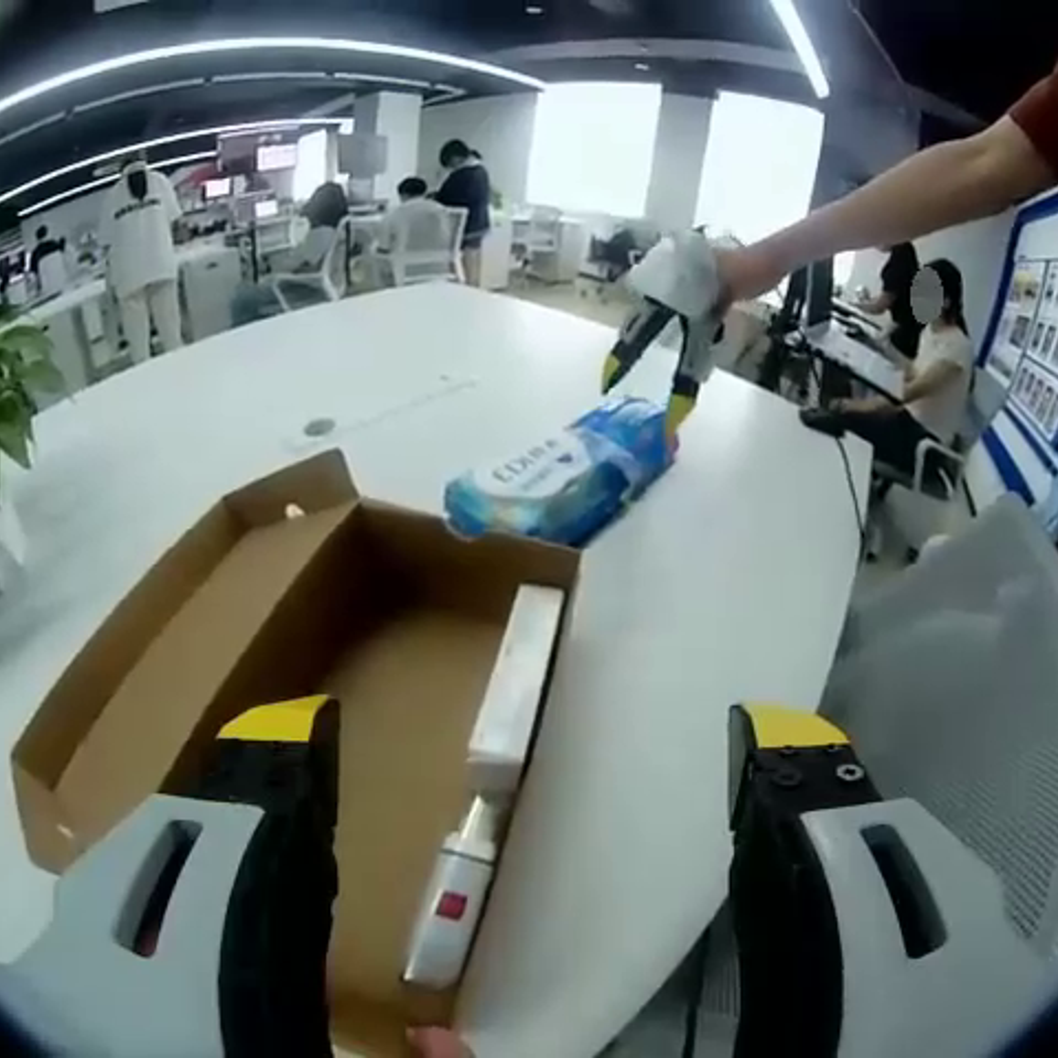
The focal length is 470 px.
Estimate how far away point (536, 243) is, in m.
4.373
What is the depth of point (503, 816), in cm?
21.4
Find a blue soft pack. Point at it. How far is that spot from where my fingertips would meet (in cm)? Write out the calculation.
Where the fingertips would meet: at (514, 690), depth ≈ 12.4 cm
Blue soft pack: at (569, 486), depth ≈ 37.7 cm
Forward = object depth − fingertip depth = 37.7 − 12.4 = 25.3 cm
Right of the fingertips ≈ 4.0 cm
Down from the fingertips ≈ -7.0 cm
Total distance = √(forward² + right² + down²) = √(25.3² + 4.0² + (-7.0)²) = 26.6 cm
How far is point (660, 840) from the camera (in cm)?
22.1
